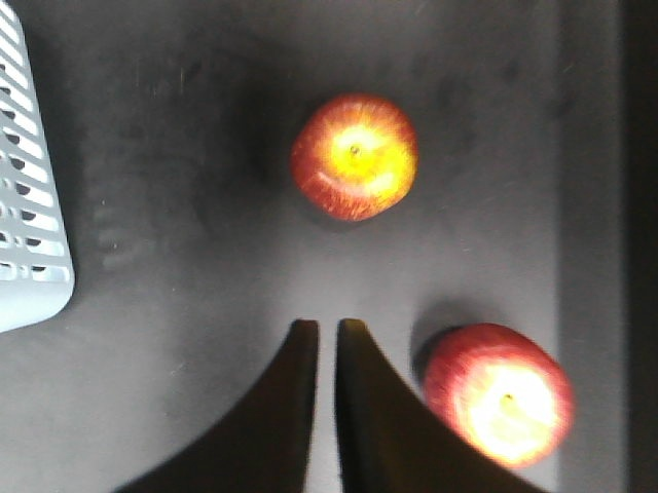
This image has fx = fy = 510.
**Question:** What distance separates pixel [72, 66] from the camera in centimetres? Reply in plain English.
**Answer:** Seen from the camera, pixel [72, 66] lies at a depth of 37.6 centimeters.

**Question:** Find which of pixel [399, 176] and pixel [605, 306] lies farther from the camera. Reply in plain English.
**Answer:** Of pixel [399, 176] and pixel [605, 306], the camera is farther from pixel [605, 306].

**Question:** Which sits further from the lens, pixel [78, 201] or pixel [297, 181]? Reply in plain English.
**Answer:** Measured from the camera, the farther of pixel [297, 181] and pixel [78, 201] is pixel [78, 201].

